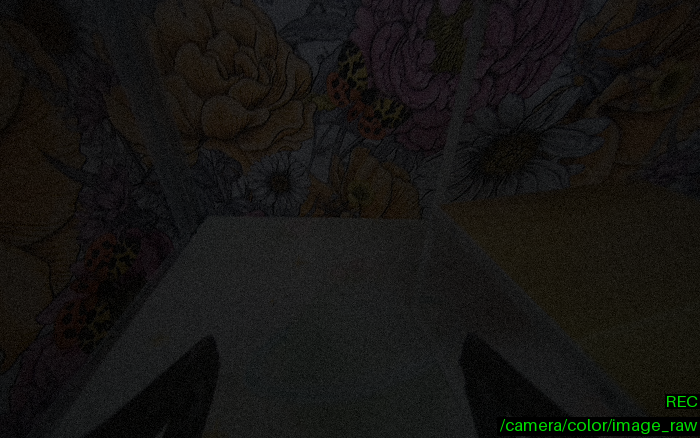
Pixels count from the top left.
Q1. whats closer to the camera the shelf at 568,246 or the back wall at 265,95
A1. the shelf

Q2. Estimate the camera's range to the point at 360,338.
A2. 309 mm

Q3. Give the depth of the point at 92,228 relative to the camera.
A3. 328 mm

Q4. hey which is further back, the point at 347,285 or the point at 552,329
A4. the point at 347,285

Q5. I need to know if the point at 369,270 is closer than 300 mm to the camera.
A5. no

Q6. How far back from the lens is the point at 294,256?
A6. 422 mm

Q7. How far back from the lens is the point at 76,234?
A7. 307 mm

